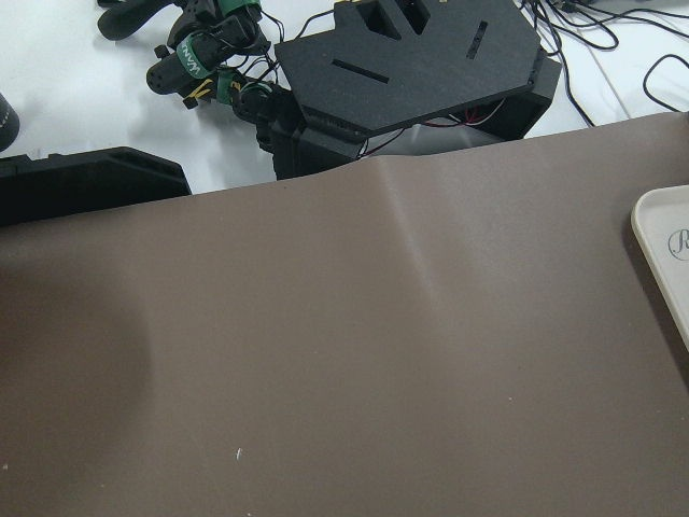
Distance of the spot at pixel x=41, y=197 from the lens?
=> 376 millimeters
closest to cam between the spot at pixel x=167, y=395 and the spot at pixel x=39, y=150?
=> the spot at pixel x=167, y=395
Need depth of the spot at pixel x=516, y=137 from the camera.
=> 554 millimeters
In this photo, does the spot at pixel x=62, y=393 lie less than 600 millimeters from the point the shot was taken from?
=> yes
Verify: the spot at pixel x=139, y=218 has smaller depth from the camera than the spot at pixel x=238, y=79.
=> yes
